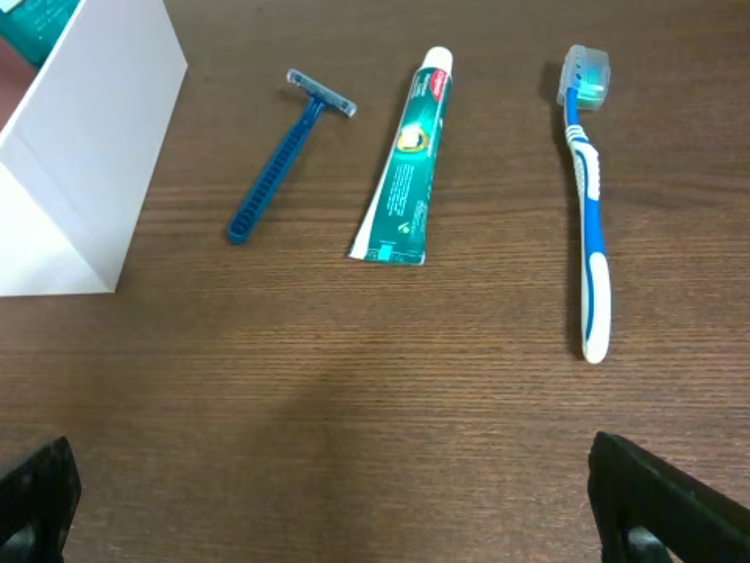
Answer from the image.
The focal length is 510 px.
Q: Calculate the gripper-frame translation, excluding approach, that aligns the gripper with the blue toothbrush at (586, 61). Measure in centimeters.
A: 14.5cm right, then 6.5cm up
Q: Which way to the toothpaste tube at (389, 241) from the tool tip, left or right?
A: right
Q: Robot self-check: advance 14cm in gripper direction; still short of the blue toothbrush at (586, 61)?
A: yes
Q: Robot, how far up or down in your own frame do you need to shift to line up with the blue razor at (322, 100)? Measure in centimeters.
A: 4.2cm up
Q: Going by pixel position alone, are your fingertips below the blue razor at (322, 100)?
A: yes
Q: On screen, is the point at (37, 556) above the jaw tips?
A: no
